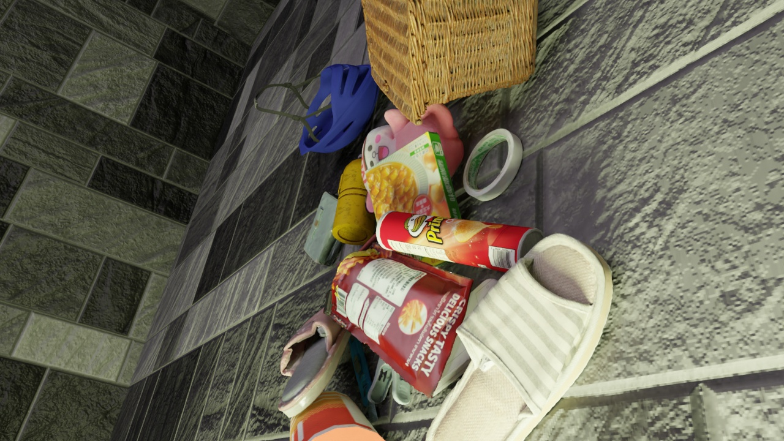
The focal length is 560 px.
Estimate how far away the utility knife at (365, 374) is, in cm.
79.3
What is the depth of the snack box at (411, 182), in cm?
75.2
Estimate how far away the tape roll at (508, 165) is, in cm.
71.9
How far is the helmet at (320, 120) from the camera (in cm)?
114.1
